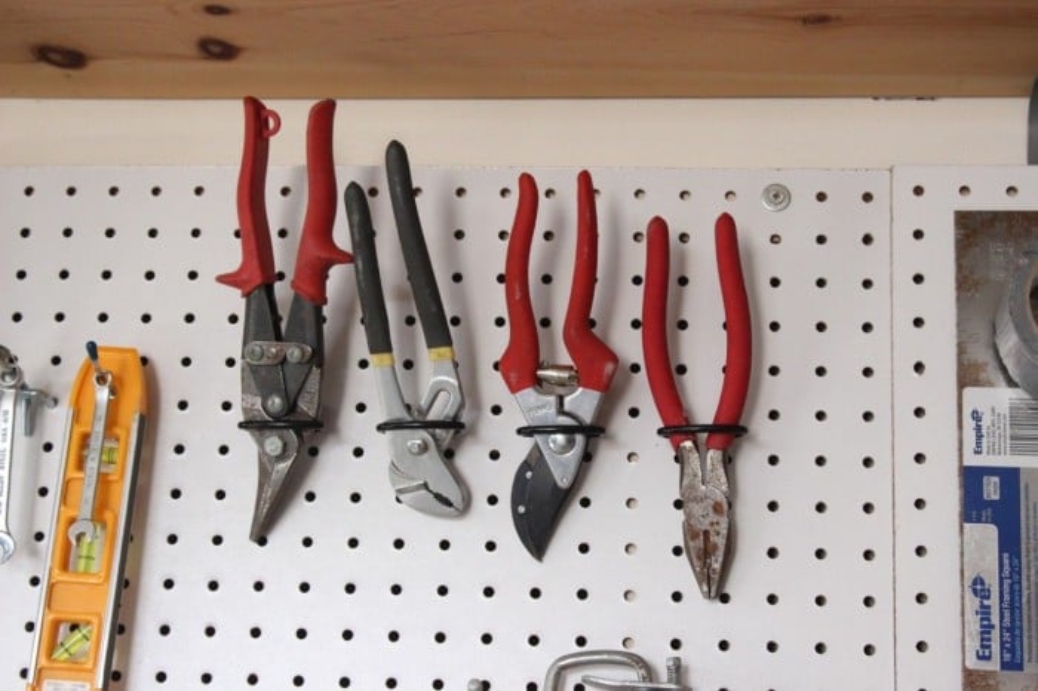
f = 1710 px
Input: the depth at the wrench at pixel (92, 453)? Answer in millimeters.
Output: 1000 millimeters.
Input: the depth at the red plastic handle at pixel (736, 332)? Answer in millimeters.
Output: 979 millimeters.
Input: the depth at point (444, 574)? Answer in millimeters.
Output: 1008 millimeters.
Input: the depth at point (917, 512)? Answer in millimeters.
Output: 998 millimeters.
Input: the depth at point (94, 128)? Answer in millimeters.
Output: 1110 millimeters.
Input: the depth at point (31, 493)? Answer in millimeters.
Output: 1034 millimeters.
